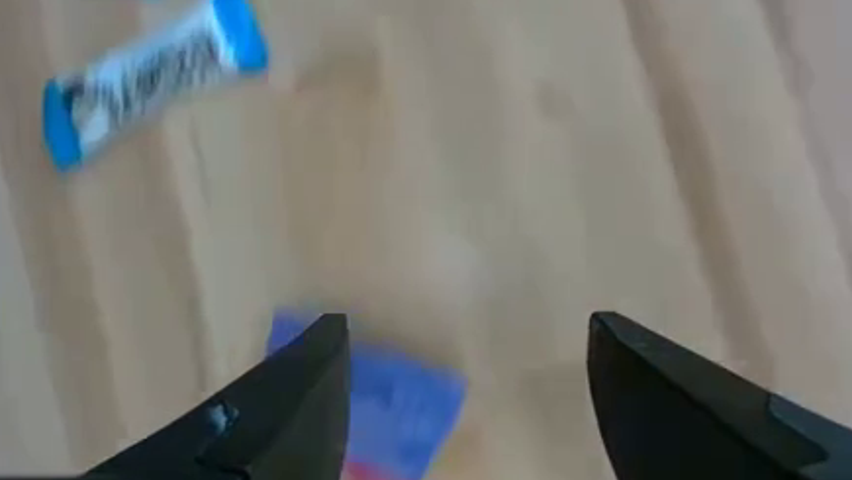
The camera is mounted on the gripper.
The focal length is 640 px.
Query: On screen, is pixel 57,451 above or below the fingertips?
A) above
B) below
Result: B
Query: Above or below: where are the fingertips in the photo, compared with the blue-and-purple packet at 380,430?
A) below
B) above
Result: B
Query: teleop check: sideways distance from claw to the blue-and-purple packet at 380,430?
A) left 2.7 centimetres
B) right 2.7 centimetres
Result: A
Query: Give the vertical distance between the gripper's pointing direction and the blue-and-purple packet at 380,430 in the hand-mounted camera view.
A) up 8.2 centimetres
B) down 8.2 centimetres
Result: B
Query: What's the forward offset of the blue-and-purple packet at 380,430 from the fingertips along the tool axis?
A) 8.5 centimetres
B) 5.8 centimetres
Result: A
